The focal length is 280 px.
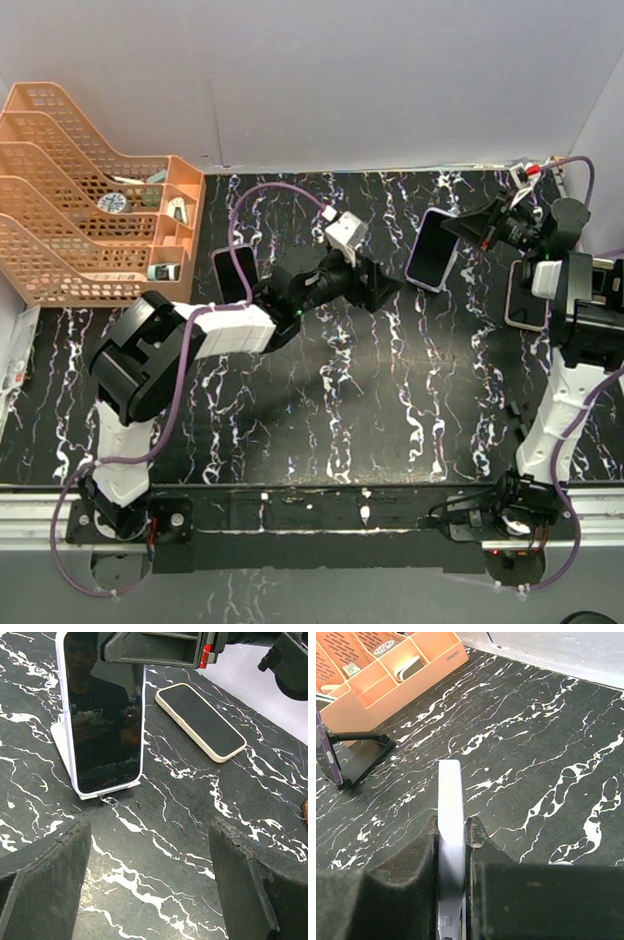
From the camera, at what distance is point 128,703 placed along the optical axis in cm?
25.2

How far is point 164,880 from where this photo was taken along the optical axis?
0.915 ft

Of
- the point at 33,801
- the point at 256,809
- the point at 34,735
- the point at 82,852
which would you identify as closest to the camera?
the point at 82,852

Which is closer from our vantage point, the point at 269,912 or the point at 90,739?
the point at 269,912

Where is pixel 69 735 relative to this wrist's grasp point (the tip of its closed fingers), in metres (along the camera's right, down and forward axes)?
(-0.070, -0.063, 0.090)

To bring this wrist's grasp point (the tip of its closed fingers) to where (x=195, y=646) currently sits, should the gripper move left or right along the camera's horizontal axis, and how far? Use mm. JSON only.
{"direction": "right", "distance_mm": 38}

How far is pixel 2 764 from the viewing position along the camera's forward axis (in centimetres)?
29.4

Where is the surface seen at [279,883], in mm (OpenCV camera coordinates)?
(31, 24, 67)

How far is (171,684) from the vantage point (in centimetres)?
47.4

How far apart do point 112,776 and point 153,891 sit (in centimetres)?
12.1

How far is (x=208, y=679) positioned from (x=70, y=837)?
49.3 cm

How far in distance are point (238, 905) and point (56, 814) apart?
22.6 cm

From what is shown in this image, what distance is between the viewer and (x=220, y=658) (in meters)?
0.510

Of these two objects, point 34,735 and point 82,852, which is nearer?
point 82,852

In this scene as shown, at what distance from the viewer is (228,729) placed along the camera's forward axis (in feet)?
1.412

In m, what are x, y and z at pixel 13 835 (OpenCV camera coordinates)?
(-0.131, 0.046, 0.258)

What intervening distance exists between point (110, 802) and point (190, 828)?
0.097 meters

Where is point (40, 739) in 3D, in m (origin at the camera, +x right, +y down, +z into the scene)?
(-0.135, -0.055, 0.328)

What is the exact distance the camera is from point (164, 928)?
254 mm

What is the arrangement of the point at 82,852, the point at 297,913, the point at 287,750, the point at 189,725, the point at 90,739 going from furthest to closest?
the point at 287,750 → the point at 189,725 → the point at 90,739 → the point at 82,852 → the point at 297,913

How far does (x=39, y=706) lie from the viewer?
1.167 feet

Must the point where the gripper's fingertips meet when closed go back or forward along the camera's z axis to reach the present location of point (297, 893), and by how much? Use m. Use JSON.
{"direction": "back", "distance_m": 0.091}

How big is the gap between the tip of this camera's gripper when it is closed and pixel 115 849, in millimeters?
144

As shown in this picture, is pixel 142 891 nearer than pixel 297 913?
No

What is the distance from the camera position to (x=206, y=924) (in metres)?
0.267

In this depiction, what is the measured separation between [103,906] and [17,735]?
0.705ft

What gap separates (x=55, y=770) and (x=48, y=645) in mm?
242
